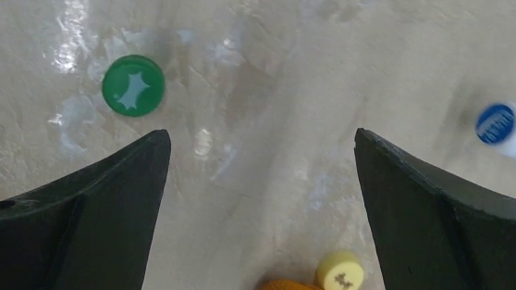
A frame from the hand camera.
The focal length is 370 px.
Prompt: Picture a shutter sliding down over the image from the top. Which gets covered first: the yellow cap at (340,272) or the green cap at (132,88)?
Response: the green cap

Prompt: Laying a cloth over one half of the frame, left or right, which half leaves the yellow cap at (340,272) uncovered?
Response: left

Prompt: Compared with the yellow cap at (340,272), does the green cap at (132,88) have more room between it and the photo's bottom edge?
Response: yes

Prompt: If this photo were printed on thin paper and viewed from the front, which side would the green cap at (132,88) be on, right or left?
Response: left

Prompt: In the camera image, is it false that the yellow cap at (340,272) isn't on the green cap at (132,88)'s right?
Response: yes

